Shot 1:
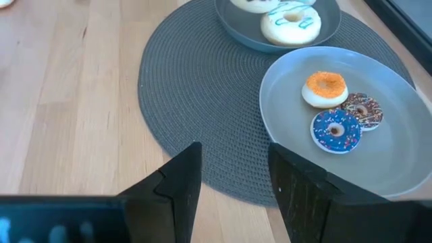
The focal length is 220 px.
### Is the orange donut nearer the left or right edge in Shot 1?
right

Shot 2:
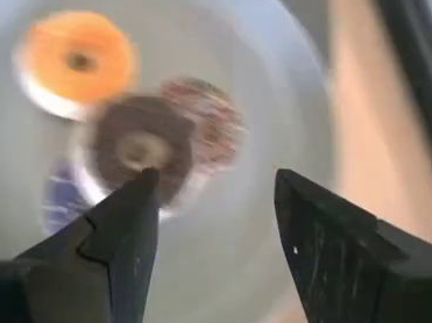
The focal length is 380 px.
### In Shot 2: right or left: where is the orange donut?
left

